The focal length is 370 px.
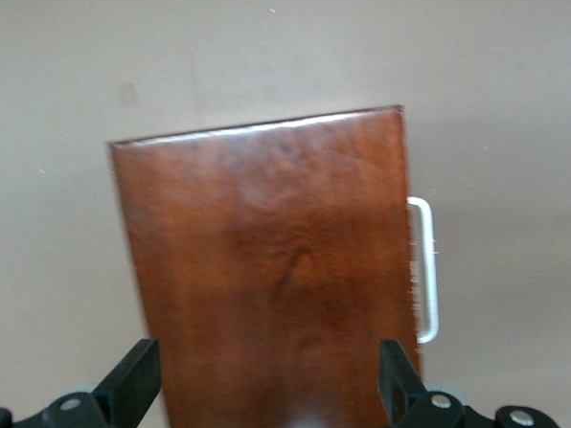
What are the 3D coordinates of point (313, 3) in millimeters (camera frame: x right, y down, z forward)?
(38, -283, 493)

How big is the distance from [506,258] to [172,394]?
0.49 metres

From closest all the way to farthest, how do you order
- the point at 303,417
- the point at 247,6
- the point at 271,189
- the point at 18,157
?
1. the point at 271,189
2. the point at 303,417
3. the point at 247,6
4. the point at 18,157

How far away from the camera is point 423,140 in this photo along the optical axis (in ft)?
1.71

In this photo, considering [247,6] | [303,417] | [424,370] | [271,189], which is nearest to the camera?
[271,189]

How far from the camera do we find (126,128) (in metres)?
0.53

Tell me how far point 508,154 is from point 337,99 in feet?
0.85

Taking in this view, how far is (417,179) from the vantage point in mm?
531

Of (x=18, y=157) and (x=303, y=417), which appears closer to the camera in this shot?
(x=303, y=417)

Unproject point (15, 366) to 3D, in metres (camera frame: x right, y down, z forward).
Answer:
(-0.426, 0.241, 0.593)

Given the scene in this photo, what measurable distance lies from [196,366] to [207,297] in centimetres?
7.1

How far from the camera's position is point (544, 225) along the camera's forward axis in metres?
0.54

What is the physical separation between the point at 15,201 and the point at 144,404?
54.2 cm

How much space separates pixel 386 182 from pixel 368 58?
0.851ft

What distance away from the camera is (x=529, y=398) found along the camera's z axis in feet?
1.93

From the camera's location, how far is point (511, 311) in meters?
0.56

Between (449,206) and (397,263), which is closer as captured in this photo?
(397,263)

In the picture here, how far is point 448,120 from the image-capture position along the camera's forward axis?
0.52m

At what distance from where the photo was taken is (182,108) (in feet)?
1.71

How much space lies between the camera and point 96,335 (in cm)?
58.3

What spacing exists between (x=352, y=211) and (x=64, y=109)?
1.443 feet

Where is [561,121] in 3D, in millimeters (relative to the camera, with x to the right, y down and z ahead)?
(392, -132, 513)

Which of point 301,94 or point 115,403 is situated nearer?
point 115,403
